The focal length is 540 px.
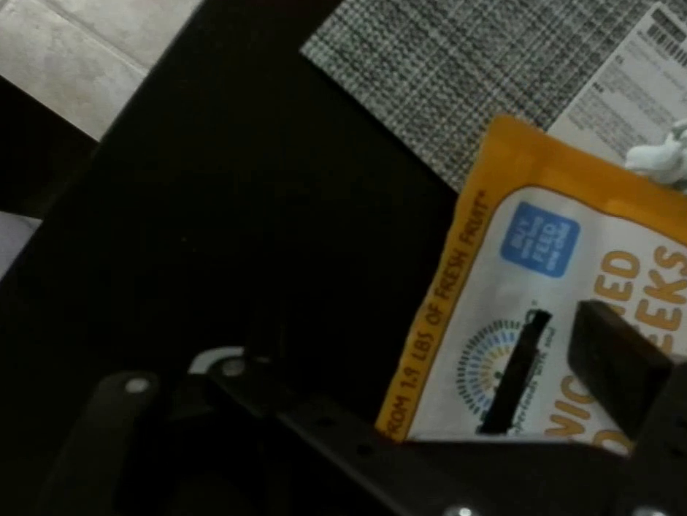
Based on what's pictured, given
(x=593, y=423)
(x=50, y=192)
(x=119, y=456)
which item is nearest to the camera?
(x=119, y=456)

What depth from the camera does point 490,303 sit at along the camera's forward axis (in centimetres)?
16.0

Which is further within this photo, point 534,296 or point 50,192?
point 50,192

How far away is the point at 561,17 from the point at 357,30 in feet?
0.22

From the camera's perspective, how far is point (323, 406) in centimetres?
9.5

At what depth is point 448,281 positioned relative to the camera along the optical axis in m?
0.16

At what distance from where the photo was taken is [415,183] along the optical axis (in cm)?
17.2

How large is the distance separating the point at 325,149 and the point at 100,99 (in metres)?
0.86

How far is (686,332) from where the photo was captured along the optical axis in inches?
6.42

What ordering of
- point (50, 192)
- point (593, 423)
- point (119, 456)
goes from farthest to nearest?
point (50, 192), point (593, 423), point (119, 456)

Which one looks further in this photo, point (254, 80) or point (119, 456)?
point (254, 80)

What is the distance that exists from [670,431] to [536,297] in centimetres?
7.1

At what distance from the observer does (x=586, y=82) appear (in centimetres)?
17.7

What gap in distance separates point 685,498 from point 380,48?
142 mm

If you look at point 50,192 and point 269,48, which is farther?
point 50,192

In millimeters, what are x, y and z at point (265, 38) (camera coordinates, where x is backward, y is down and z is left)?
(-167, -69, 25)

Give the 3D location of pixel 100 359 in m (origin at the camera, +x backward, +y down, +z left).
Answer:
(-0.162, 0.031, 0.075)

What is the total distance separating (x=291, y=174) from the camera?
0.551ft

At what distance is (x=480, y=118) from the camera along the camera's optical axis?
173 millimetres

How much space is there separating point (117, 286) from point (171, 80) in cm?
6.6

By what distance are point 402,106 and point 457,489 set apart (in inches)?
4.92

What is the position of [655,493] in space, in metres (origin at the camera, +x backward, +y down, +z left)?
(-0.074, 0.032, -0.042)

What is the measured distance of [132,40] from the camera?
89.3 cm
